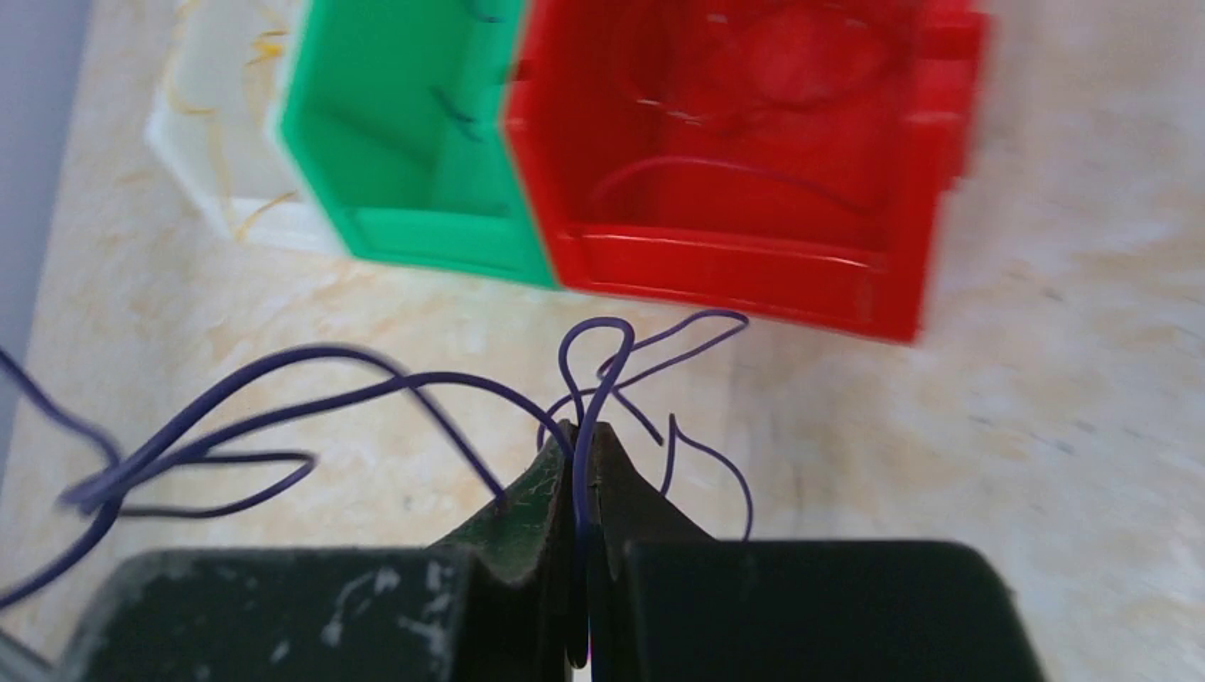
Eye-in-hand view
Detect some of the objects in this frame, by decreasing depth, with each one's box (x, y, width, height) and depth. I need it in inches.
1. yellow string: [243, 30, 44, 98], 12.9 in
2. white plastic bin: [145, 0, 202, 254], 12.6 in
3. green plastic bin: [280, 0, 276, 286], 11.0 in
4. red plastic bin: [506, 0, 480, 341], 8.5 in

